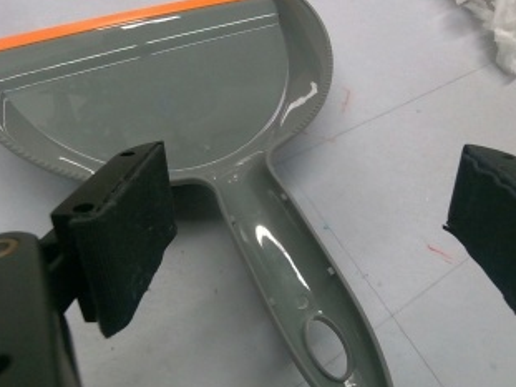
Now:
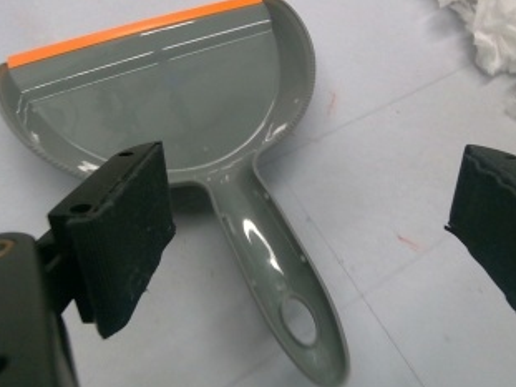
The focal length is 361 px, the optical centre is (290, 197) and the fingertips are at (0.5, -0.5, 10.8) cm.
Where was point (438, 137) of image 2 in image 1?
[464, 138]
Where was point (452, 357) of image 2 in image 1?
out of view
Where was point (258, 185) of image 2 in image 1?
[273, 184]
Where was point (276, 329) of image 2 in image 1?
[300, 358]
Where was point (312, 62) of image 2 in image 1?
[329, 55]
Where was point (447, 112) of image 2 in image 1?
[470, 111]
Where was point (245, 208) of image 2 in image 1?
[257, 210]
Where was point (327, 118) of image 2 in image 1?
[342, 116]
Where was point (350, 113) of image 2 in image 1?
[367, 112]
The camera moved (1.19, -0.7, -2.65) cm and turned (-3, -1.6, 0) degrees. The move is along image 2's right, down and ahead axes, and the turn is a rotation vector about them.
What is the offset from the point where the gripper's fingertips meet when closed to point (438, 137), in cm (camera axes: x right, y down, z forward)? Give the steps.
In image 1: (464, 138)
Lens distortion: small
With the camera's turn undone = (464, 138) rotated by (3, 1.6, 0) degrees = (478, 117)
Shift in x = 478 - 438 = 40 px
Pixels from centre = 478 - 290 = 188 px
Depth = (focal length × move right - pixels from centre × move ahead) / shift = (361 × 1.19 - 188 × (-2.65)) / 40 = (429.59 - (-498.2)) / 40 = 927.79 / 40 = 23.2 cm
Right of the camera = (x - centre x) × depth / focal length = (438 - 290) × 23.2 / 361 = 9.5 cm
Down from the camera = (y - centre y) × depth / focal length = (137 - 197) × 23.2 / 361 = -3.9 cm
From the fingertips = (right, down, depth) - fingertips = (9.5, -3.9, 23.2) - (0.5, -0.5, 10.8) = (9.0, -3.4, 12.4) cm
Between the fingers? no
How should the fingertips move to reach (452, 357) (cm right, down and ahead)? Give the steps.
In image 1: out of view, so can't triangulate
Depth ≈ 17.5 cm
Right of the camera = (x - centre x) × depth / focal length = (452 - 290) × 17.5 / 361 = 7.9 cm
Down from the camera = (y - centre y) × depth / focal length = (357 - 197) × 17.5 / 361 = 7.8 cm
From the fingertips = (right, down, depth) - fingertips = (7.9, 7.8, 17.5) - (0.5, -0.5, 10.8) = (7.4, 8.3, 6.7) cm
Between the fingers? no
